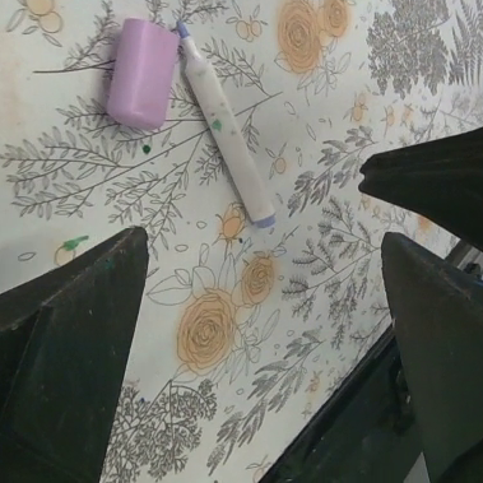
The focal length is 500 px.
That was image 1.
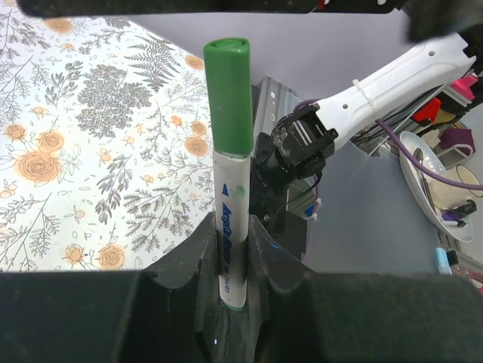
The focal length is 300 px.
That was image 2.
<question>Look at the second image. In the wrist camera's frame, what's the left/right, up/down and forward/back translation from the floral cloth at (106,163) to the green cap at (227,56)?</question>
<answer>170 mm to the right, 3 mm up, 322 mm back</answer>
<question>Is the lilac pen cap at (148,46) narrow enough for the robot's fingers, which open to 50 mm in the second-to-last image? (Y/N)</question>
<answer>Y</answer>
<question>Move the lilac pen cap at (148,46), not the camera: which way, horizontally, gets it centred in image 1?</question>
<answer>right</answer>
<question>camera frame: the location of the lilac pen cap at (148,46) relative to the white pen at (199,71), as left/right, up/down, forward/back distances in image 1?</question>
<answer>15 mm to the left, 2 mm up, 37 mm back</answer>
